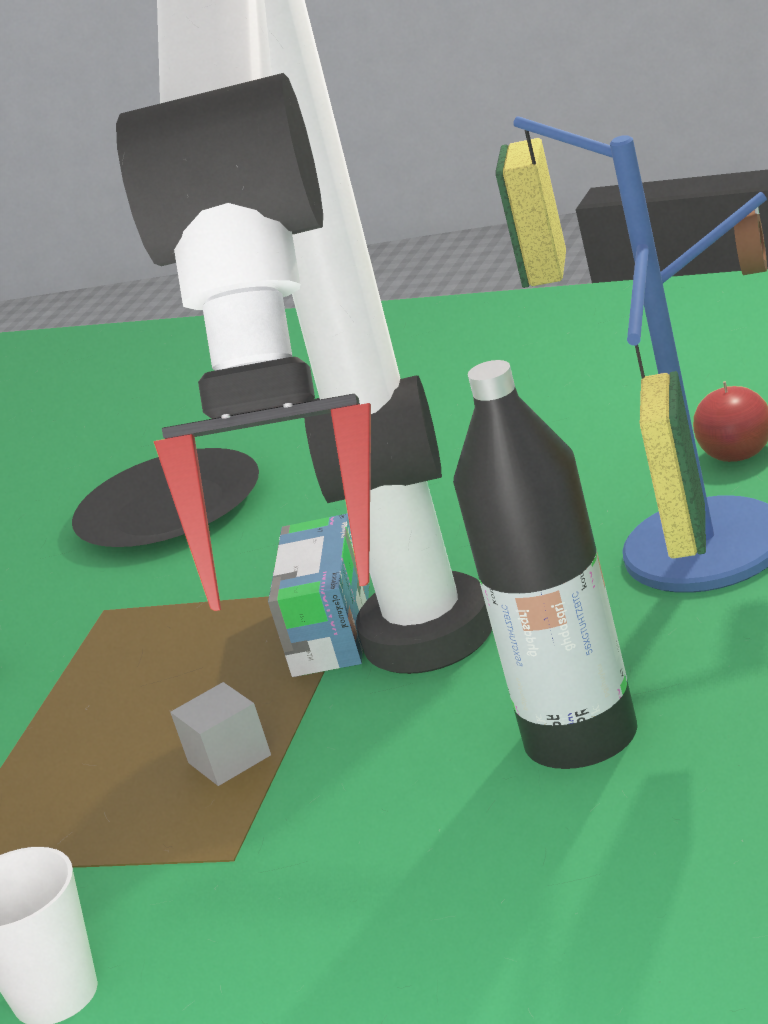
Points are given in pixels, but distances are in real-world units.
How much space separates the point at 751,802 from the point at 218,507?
0.764 meters

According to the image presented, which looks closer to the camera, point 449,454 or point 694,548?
point 694,548

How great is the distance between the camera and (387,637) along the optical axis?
1.744 metres

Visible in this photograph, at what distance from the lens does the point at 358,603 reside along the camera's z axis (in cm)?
182.3

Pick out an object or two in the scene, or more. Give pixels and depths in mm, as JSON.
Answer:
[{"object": "sponge", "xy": [673, 464], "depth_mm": 1499}, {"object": "plate", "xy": [150, 504], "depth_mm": 2151}]

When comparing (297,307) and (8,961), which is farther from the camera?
(297,307)

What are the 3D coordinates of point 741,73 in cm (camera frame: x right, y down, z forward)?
(82.8, -101.6, 493.6)

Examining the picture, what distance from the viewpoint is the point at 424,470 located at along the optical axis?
167.8 cm

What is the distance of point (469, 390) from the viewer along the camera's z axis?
7.245 ft

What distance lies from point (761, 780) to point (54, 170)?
4.237 m

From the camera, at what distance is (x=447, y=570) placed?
175.3 centimetres

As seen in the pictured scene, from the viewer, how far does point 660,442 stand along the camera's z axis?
149.1 centimetres

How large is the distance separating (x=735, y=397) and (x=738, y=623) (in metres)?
0.281

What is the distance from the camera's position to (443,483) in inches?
80.26

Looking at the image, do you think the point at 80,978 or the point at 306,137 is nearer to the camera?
the point at 306,137

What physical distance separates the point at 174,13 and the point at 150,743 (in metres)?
0.709

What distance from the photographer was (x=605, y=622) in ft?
5.078

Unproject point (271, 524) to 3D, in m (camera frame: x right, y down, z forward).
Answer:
(-0.108, 0.012, 2.054)
